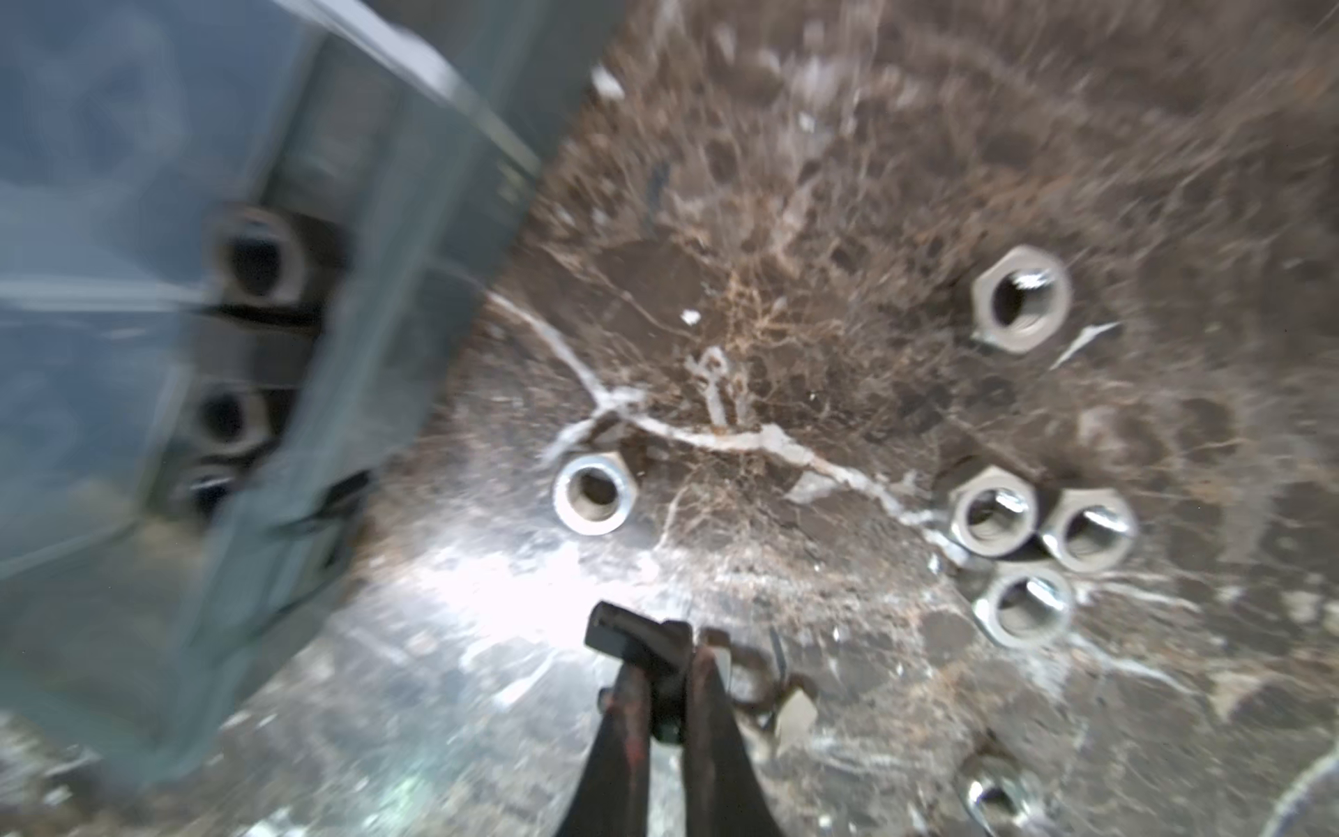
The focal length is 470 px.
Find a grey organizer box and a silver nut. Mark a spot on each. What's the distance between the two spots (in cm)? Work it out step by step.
Grey organizer box: at (183, 109), depth ≈ 9.5 cm
Silver nut: at (1020, 291), depth ≈ 11.9 cm
Gap in the image plane ≈ 19.0 cm
Depth gap = 11.9 - 9.5 = 2.4 cm
Distance = sqrt(gap in the image plane^2 + depth gap^2) = sqrt(19.0^2 + 2.4^2) = 19.2 cm
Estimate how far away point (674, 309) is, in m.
0.125
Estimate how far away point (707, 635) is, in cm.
14.2
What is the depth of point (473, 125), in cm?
7.6
